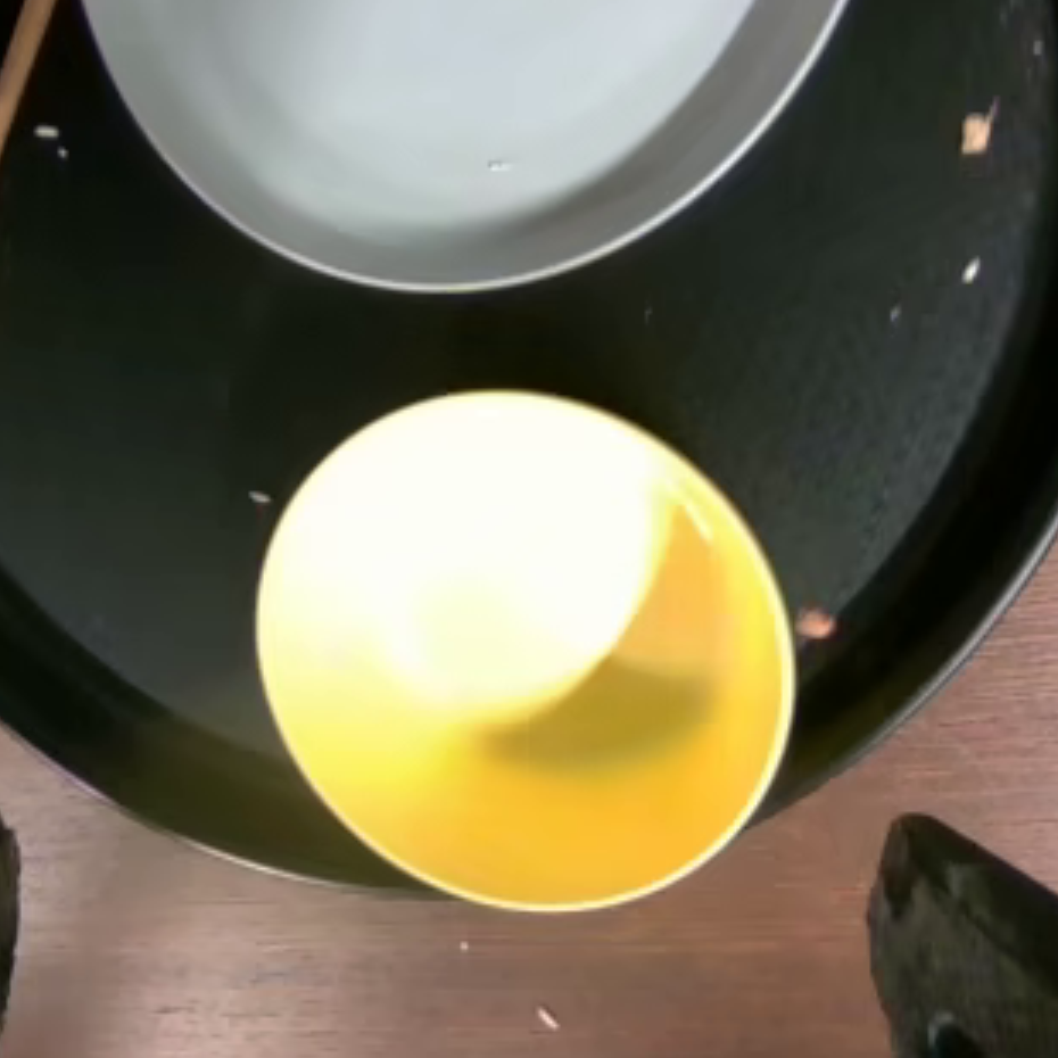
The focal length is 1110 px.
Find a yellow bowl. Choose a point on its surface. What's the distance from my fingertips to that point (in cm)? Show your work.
Where the fingertips would meet: pixel (435, 867), depth: about 9.5 cm
Yellow bowl: pixel (527, 650), depth: about 28.9 cm
Forward = object depth - fingertip depth = 28.9 - 9.5 = 19.4 cm
Right of the fingertips: about 2.4 cm
Down from the fingertips: about 1.4 cm
Total distance = sqrt(forward^2 + right^2 + down^2) = sqrt(19.4^2 + 2.4^2 + 1.4^2) = 19.6 cm
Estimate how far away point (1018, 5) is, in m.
0.227
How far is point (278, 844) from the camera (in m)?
0.319
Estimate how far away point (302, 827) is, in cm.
32.0
